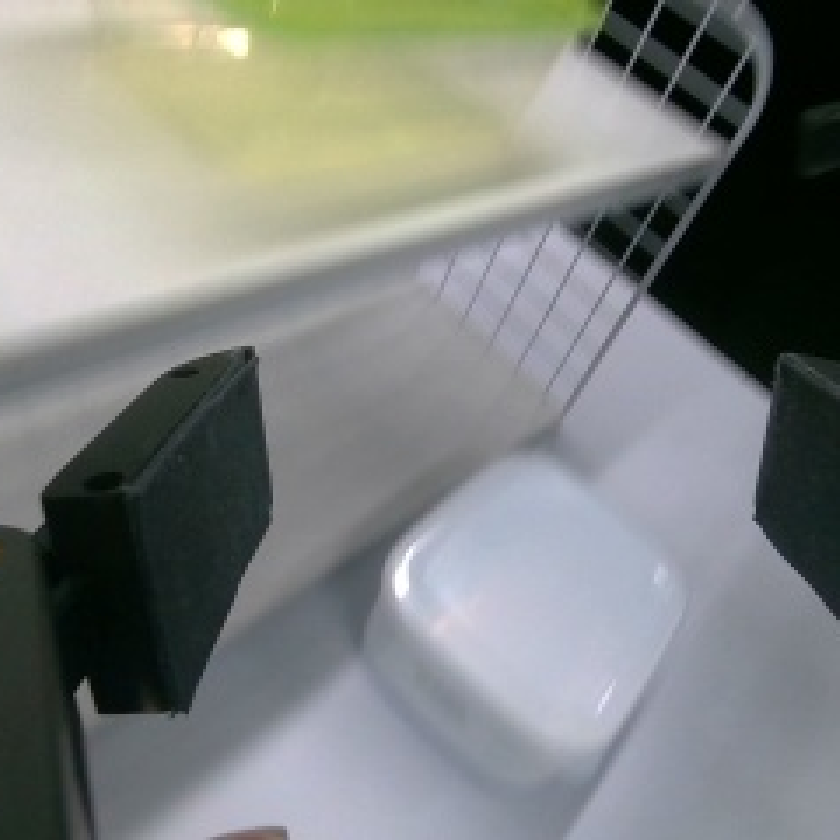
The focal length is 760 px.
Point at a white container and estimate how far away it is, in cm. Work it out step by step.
Location: (530, 603)
Edges: (415, 528), (629, 714)
Size in pixels = √((629 - 415)² + (714 - 528)²) = 284 px
Real size ≈ 11.2 cm
Depth = focal length × real size / size in pixels = 760 × 11.2 / 284 = 30.0 cm
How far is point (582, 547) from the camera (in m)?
0.34
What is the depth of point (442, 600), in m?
0.30
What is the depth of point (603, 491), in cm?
47.2
